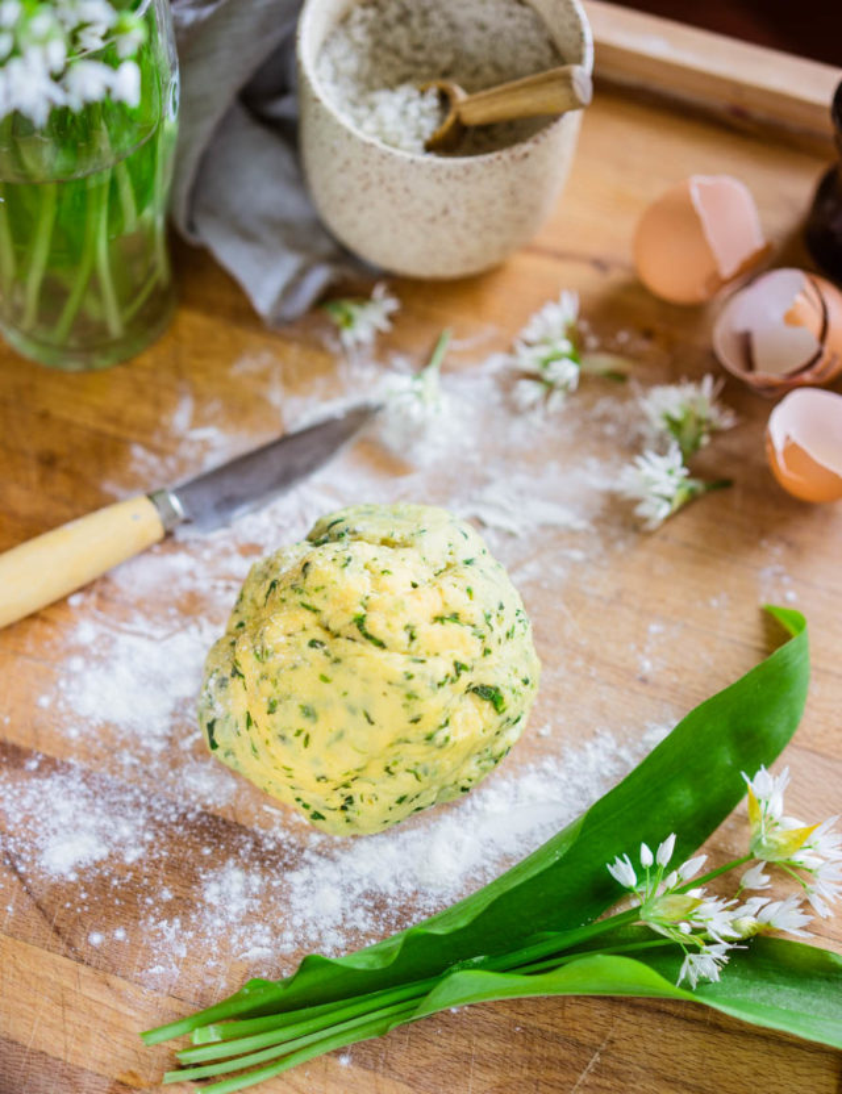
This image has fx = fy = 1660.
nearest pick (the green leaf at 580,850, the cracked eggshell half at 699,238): the green leaf
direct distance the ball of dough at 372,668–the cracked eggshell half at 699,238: 21 centimeters
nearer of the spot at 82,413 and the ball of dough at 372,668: the ball of dough at 372,668
